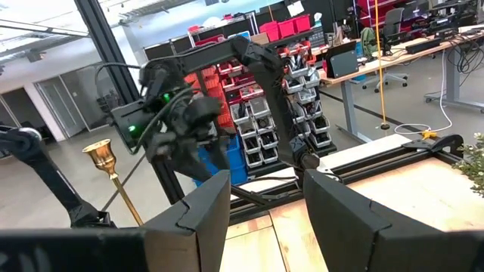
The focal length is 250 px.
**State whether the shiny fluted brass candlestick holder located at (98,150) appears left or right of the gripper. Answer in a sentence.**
Relative to the end effector, the shiny fluted brass candlestick holder located at (98,150) falls on the left.

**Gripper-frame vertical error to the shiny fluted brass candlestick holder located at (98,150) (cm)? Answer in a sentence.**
The gripper's vertical error to the shiny fluted brass candlestick holder located at (98,150), expressed in its own frame, is 5.3 centimeters down.

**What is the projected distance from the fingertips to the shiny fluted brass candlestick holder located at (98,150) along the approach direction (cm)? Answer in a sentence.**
In the gripper's forward direction, the gap from the tips to the shiny fluted brass candlestick holder located at (98,150) measures 15.1 centimeters.

